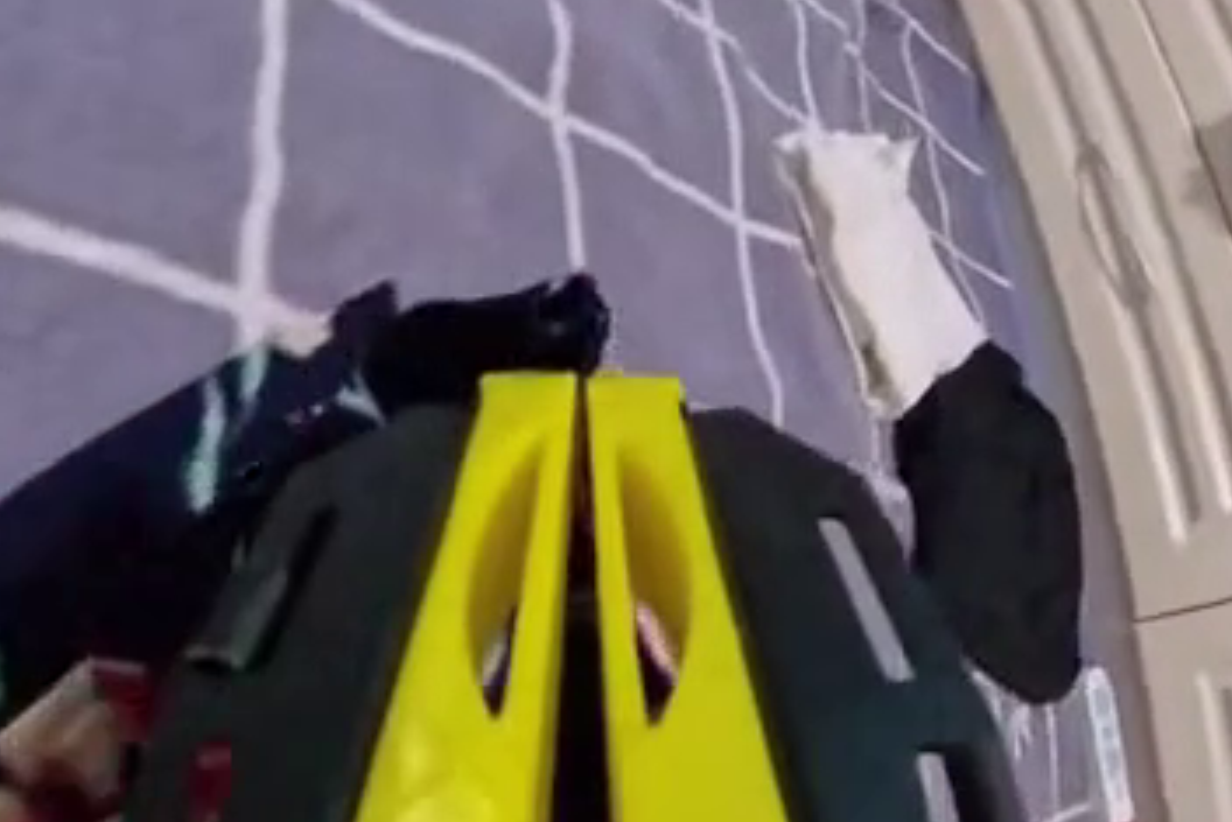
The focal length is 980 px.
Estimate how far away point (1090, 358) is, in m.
1.166
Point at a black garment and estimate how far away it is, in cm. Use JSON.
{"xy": [981, 459], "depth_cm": 86.7}
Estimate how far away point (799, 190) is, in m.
0.740
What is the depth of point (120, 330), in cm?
28.2
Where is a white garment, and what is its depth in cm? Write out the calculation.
Pixel: (901, 309)
Endpoints: (838, 135), (932, 387)
Span in the image = √((932 − 838)² + (387 − 135)²) = 269 px
Actual span ≈ 23.1 cm
Distance = focal length × actual span ÷ span in the image = 980 × 23.1 ÷ 269 = 84.2 cm
